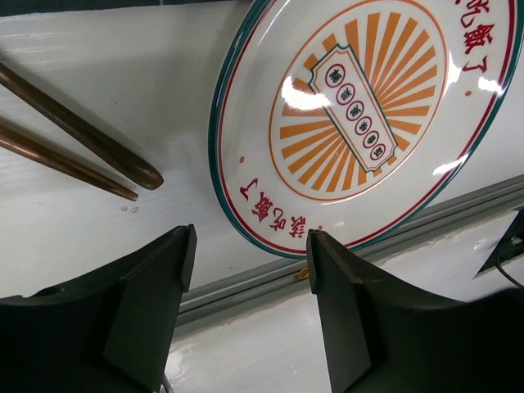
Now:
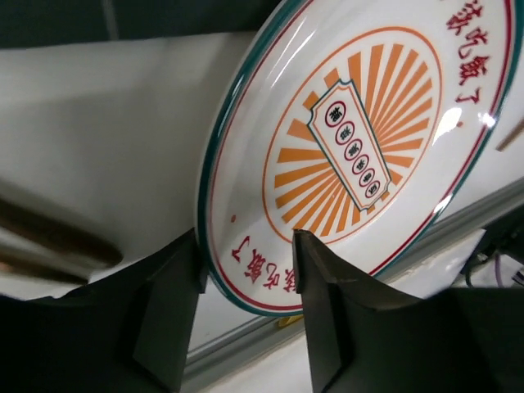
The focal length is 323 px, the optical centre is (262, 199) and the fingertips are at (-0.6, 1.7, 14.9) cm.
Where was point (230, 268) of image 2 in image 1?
[238, 203]
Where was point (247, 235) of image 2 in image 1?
[255, 178]
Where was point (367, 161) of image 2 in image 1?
[370, 123]
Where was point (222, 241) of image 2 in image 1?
[231, 176]
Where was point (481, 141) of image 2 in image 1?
[491, 109]
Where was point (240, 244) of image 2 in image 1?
[248, 184]
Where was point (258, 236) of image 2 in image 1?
[265, 181]
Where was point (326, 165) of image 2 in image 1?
[328, 123]
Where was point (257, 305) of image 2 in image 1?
[264, 242]
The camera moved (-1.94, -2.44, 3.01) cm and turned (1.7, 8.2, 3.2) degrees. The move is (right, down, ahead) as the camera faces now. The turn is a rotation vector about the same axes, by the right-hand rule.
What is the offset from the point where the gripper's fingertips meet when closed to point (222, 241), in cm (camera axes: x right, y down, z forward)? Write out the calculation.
In image 1: (231, 176)
Lens distortion: small
With the camera's turn undone = (231, 176) rotated by (-1.7, -8.2, -3.2) degrees = (182, 188)
Parallax in y = 188 − 241 = -53 px
Pixels from centre = 188 − 199 = -11 px
Depth = (focal length × move down − pixels from centre × move ahead) / parallax = (323 × (-2.44) − (-11) × 3.01) / (-53) = (-788.12 − (-33.11)) / (-53) = -755.01 / (-53) = 14.2 cm
Right of the camera = (x − centre x) × depth / focal length = (222 − 262) × 14.2 / 323 = -1.8 cm
Down from the camera = (y − centre y) × depth / focal length = (241 − 199) × 14.2 / 323 = 1.8 cm
Offset = (right, down, depth) − fingertips = (-1.8, 1.8, 14.2) − (-0.6, 1.7, 14.9) = (-1.2, 0.1, -0.7) cm
Between the fingers? yes
